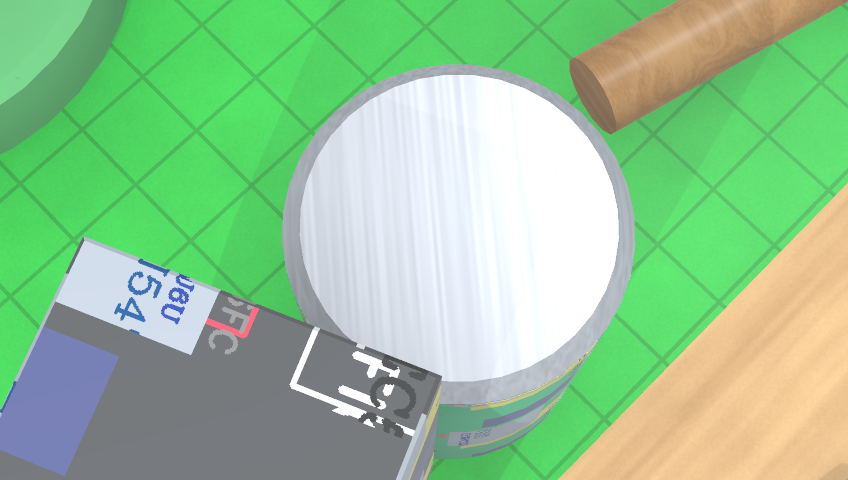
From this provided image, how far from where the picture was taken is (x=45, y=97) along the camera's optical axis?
1.276 feet

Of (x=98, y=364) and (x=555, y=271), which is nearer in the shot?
(x=98, y=364)

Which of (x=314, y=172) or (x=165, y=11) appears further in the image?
(x=165, y=11)

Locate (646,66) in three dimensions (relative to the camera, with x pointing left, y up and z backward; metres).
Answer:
(-0.062, 0.048, -0.383)

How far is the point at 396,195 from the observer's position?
0.285 meters

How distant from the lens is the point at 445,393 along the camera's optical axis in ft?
0.906

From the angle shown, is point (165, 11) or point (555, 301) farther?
point (165, 11)

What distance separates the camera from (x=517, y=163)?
0.287 m

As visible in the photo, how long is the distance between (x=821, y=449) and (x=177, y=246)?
0.190 m

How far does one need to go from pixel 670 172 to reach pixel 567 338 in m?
0.138

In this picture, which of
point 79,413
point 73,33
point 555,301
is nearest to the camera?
point 79,413

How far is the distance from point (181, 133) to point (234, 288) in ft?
0.164

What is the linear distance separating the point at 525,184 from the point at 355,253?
38 mm

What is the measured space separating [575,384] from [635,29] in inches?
4.01

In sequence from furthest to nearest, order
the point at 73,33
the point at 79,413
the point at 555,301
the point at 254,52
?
the point at 254,52, the point at 73,33, the point at 555,301, the point at 79,413

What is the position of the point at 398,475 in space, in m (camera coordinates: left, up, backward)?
(0.004, -0.039, -0.226)

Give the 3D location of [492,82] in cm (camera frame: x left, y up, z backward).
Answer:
(-1.5, 3.3, -29.2)

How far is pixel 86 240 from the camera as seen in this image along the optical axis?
0.236 m

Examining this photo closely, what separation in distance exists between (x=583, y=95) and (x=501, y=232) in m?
0.129

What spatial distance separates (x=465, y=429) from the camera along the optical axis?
31.5 cm

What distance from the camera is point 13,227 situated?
39.7 cm

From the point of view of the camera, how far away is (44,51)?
375mm

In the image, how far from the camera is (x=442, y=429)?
0.315 meters
